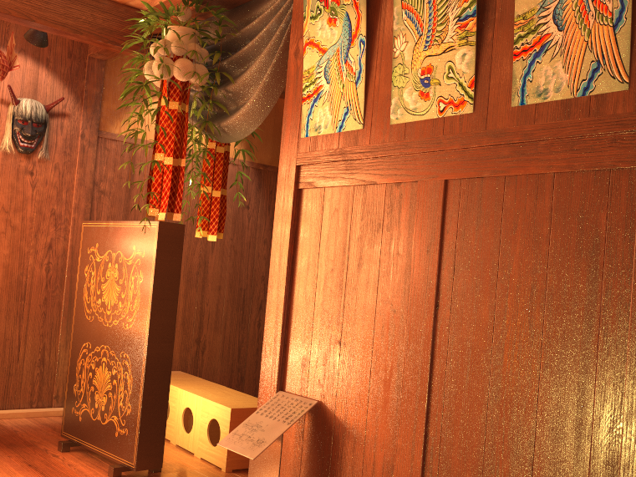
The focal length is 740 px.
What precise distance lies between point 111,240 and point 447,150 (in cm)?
208

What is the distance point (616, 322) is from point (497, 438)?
527 mm

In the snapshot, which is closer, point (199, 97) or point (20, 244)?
point (199, 97)

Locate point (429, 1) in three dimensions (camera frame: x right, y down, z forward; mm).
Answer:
(386, -823, 2573)

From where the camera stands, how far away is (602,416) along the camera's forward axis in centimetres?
199

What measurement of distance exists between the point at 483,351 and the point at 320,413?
83 centimetres

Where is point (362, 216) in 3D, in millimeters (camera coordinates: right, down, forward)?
(169, -82, 2808)

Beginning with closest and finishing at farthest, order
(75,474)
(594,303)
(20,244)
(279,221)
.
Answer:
(594,303), (279,221), (75,474), (20,244)

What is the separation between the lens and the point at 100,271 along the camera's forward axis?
3940mm

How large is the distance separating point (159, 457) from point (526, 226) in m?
2.24

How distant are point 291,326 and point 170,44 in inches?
62.8

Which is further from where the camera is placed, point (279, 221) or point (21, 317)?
point (21, 317)

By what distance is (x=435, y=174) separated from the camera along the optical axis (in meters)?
2.53

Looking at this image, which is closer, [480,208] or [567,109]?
[567,109]

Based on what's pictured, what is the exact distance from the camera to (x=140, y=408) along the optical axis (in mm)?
3525

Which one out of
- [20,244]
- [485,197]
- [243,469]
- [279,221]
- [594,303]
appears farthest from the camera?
[20,244]

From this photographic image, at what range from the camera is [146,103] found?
11.9 feet

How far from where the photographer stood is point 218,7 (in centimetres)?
378

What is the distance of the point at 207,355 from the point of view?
567 centimetres

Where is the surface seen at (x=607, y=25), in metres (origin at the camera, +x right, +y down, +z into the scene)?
(0.81, -0.59, 2.06)

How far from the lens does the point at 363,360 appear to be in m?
2.72

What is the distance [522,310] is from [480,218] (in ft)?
1.11

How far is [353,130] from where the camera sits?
286 cm
